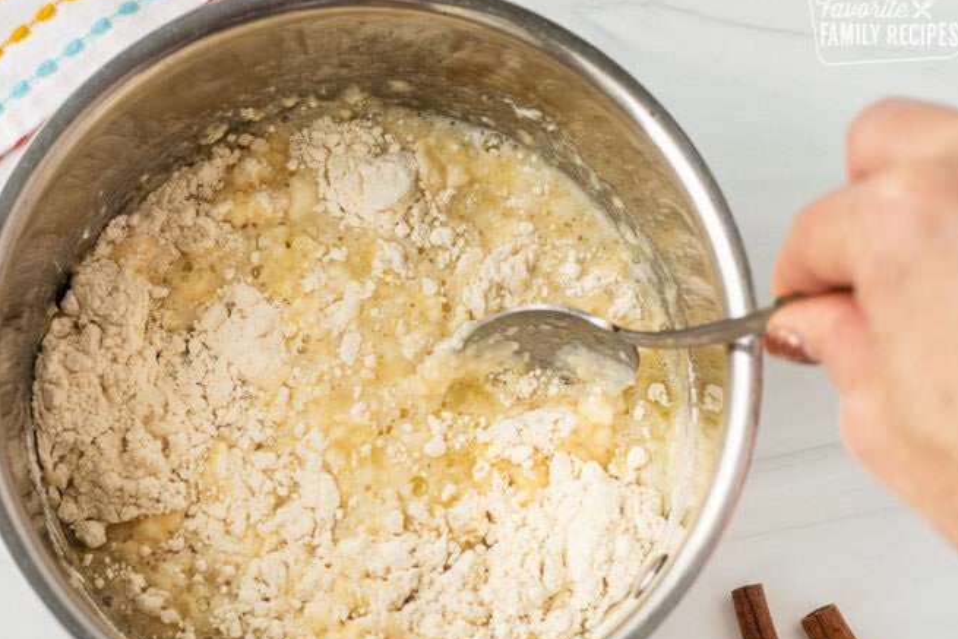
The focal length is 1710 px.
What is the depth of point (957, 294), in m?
0.366
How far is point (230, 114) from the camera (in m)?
0.519
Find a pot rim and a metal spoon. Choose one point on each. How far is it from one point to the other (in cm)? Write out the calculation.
Pot rim: at (732, 408), depth: about 44.7 cm
Metal spoon: at (594, 338), depth: about 49.6 cm
Offset in the image plane: about 3.5 cm
Depth offset = 49.6 - 44.7 = 4.9 cm
Straight-line distance = sqrt(offset in the image plane^2 + depth offset^2) = sqrt(3.5^2 + 4.9^2) = 6.0 cm
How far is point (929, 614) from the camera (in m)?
0.526
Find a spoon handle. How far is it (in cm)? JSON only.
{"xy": [713, 328], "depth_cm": 43.3}
